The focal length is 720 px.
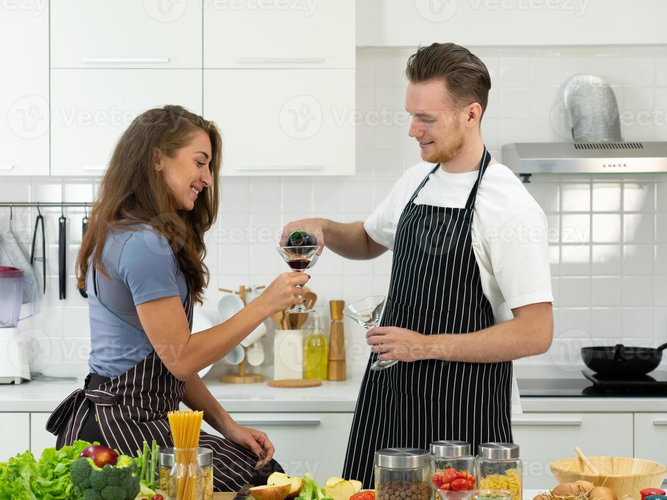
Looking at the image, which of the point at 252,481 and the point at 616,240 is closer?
the point at 252,481

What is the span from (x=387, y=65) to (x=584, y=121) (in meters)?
0.90

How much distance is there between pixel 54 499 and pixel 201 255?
0.93 metres

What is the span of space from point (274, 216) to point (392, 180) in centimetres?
57

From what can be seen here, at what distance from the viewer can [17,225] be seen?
3317 mm

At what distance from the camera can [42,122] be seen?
2900 mm

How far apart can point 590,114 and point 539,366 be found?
1144mm

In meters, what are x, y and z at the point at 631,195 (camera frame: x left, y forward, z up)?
(-1.36, 3.29, 0.25)

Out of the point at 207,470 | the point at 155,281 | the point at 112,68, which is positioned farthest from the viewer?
the point at 112,68

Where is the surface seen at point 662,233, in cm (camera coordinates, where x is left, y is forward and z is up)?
(-150, 329, 8)

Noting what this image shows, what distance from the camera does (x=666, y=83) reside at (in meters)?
3.28

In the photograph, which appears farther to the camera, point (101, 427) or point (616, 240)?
point (616, 240)

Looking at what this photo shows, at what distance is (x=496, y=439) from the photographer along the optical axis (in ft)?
6.29

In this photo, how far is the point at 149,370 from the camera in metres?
1.74

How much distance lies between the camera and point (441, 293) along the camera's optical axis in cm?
192

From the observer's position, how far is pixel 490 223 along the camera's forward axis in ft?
6.12

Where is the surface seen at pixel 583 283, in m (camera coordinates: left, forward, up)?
(-1.14, 3.30, -0.15)

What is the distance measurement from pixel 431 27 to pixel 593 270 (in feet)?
4.34

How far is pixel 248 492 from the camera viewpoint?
147cm

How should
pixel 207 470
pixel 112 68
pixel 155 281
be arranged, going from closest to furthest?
pixel 207 470 → pixel 155 281 → pixel 112 68

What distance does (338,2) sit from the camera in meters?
2.90

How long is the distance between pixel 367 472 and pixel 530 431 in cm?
97

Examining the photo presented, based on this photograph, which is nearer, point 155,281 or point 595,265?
point 155,281
